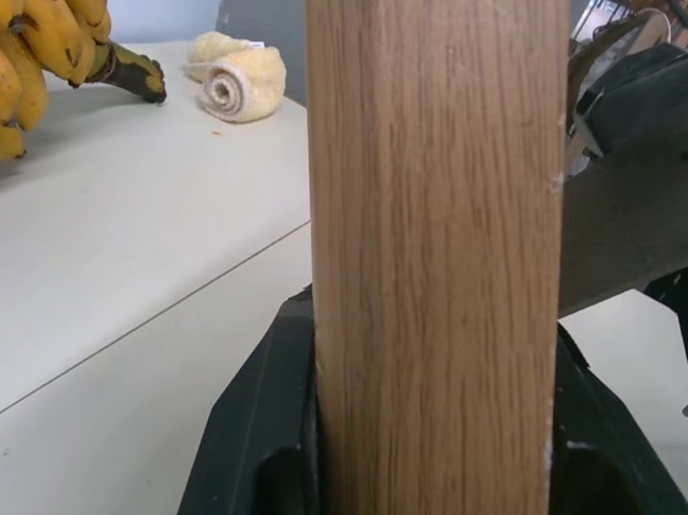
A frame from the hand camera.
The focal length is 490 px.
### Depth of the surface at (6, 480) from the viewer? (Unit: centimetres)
20.5 cm.

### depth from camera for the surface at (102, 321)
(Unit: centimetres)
28.2 cm.

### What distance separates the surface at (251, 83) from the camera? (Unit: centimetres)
53.7 cm.

